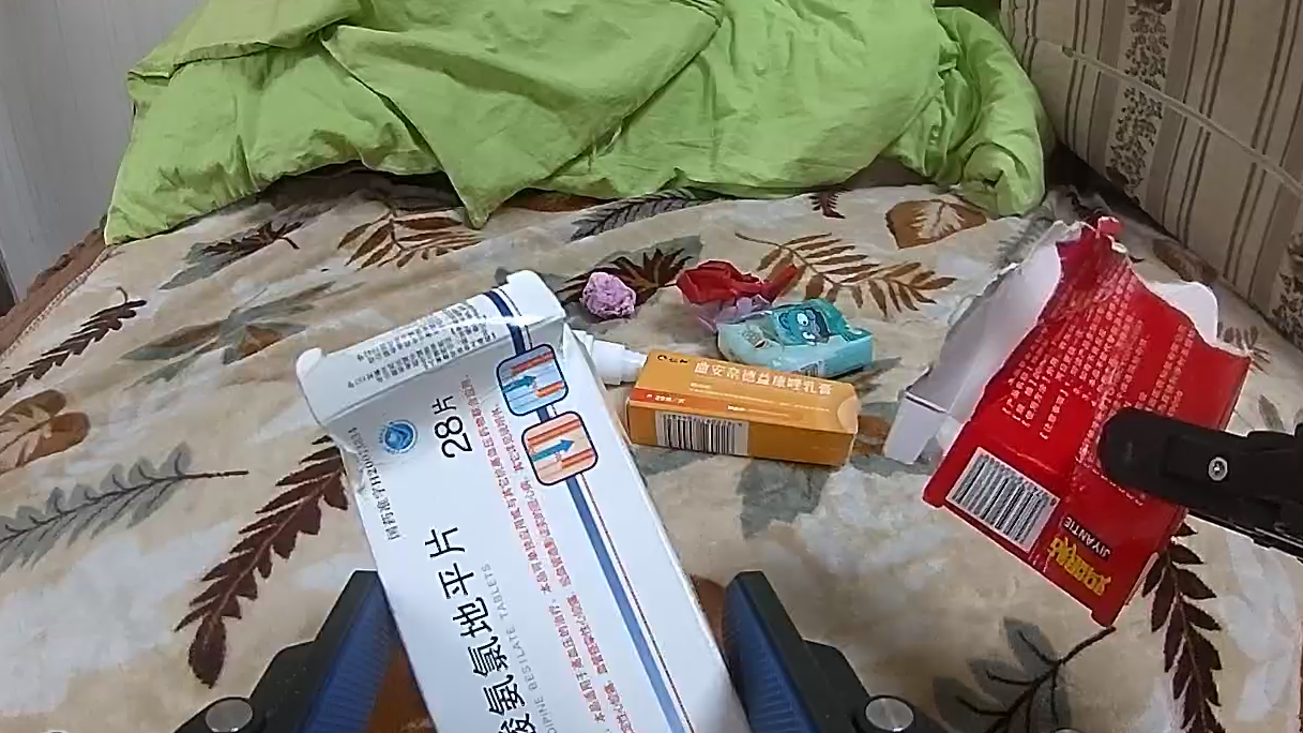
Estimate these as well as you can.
The object referred to as the orange box is roughly 10 cm long.
Between the red wrapper and the orange box, the one that comes first in depth is the red wrapper.
